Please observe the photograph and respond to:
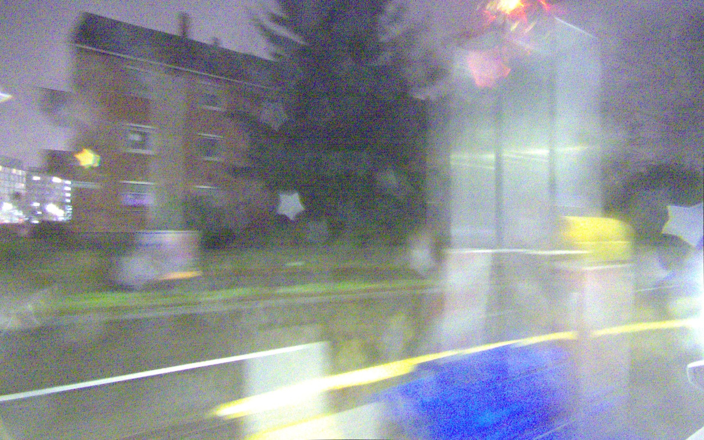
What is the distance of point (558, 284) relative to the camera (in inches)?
91.5

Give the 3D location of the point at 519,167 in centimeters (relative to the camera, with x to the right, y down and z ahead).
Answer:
(135, -43, 296)

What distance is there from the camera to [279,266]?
10533 mm

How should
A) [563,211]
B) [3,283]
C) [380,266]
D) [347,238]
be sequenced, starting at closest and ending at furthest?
1. [563,211]
2. [3,283]
3. [380,266]
4. [347,238]

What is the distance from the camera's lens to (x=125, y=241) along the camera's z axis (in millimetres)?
18043

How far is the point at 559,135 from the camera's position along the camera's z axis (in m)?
2.61

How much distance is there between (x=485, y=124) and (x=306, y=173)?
10616 mm

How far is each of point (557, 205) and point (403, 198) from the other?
9.43 m

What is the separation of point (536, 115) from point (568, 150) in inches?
16.1

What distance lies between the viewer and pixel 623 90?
2154 mm

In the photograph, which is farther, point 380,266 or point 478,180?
point 380,266

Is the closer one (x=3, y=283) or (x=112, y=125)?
(x=3, y=283)

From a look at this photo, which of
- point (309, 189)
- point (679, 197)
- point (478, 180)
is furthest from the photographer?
point (679, 197)

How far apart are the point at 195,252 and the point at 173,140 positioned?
11748 mm

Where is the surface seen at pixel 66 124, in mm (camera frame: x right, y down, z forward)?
(-15523, -5089, 19447)

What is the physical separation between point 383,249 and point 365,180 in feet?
12.4

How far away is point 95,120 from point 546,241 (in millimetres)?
20774

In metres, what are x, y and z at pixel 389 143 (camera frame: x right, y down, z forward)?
(1.50, -3.25, 15.46)

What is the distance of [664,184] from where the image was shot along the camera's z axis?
2818 cm

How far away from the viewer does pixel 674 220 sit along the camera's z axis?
1068 inches

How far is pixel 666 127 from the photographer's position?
51.9 ft

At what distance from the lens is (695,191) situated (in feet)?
94.7

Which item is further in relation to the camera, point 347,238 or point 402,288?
point 347,238
